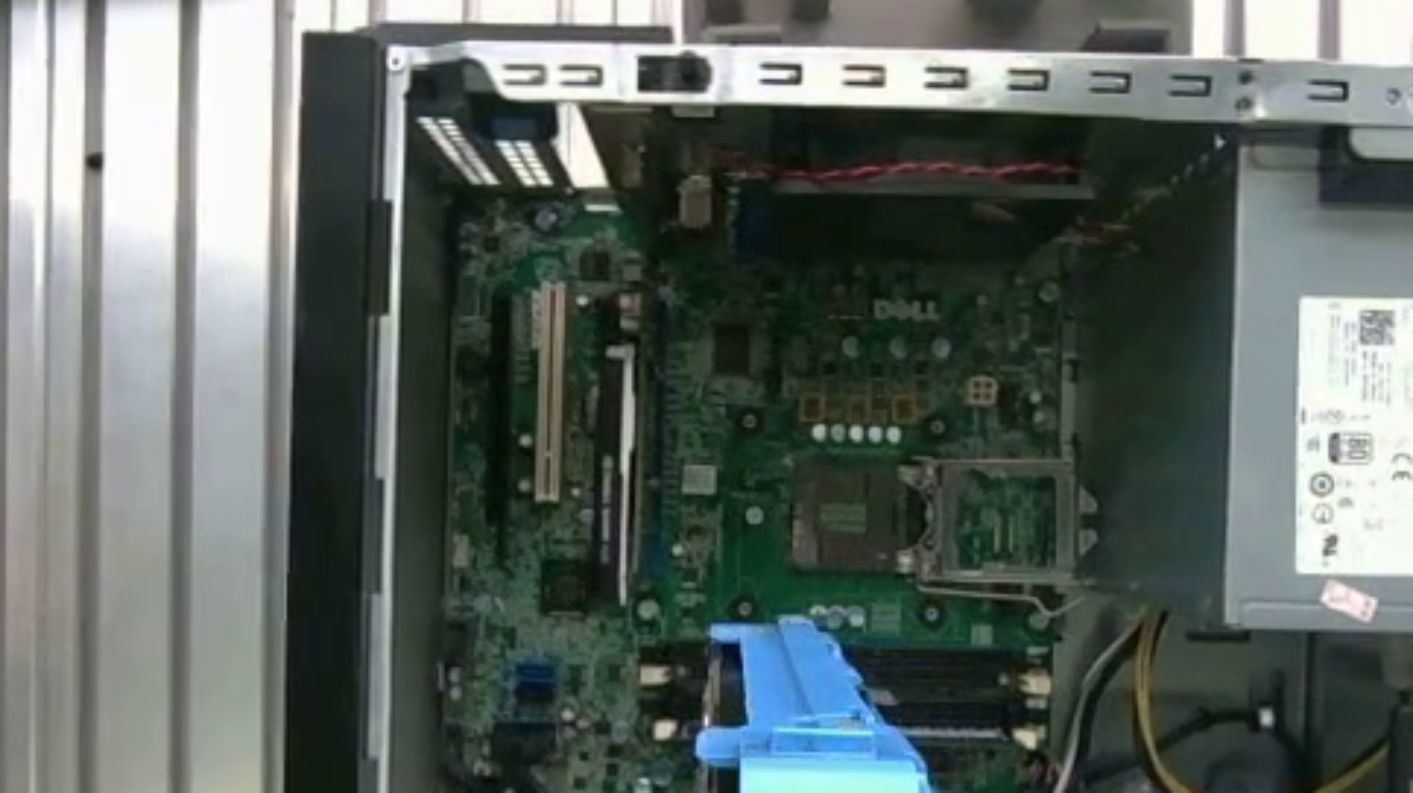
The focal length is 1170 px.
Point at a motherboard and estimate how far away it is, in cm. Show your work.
Location: (715, 428)
Endpoints: (451, 490), (1077, 511)
Span in pixels = √((1077 - 451)² + (511 - 490)²) = 626 px
Real span ≈ 24.5 cm
Depth = focal length · real span / span in pixels = 1170 · 24.5 / 626 = 45.8 cm
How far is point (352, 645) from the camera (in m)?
0.310
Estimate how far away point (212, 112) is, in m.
0.486
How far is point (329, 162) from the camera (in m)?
0.308
